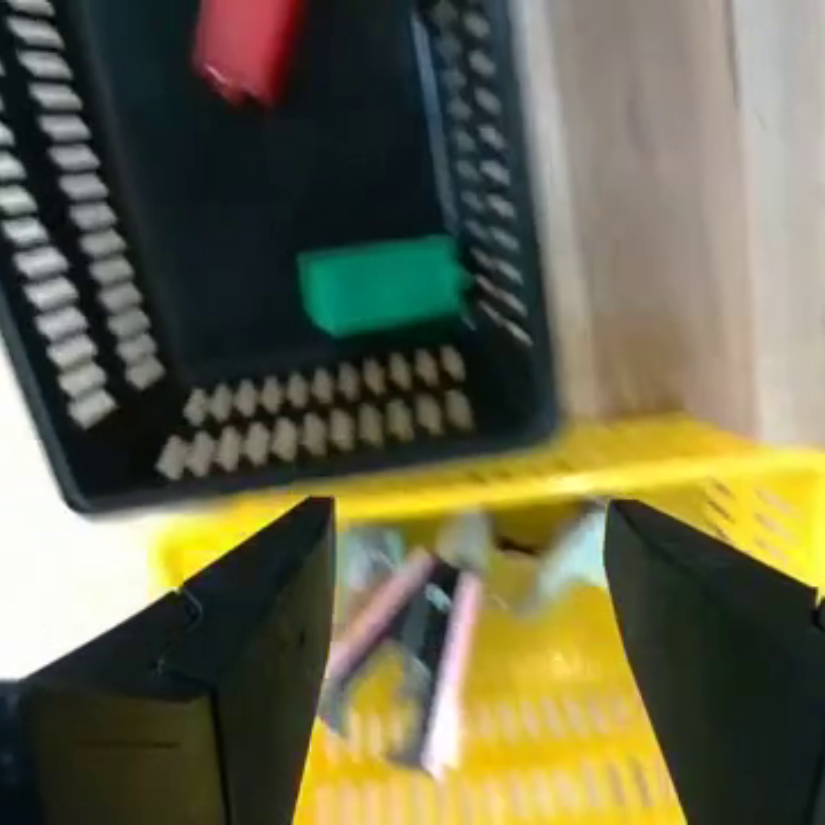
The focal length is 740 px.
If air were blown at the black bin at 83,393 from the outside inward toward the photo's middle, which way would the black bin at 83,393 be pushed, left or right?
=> right
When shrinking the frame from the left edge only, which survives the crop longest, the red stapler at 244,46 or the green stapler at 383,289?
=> the green stapler
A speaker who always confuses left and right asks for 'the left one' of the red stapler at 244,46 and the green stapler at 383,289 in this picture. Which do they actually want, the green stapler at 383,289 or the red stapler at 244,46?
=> the green stapler
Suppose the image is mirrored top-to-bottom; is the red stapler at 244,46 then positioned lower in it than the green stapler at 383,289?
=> yes
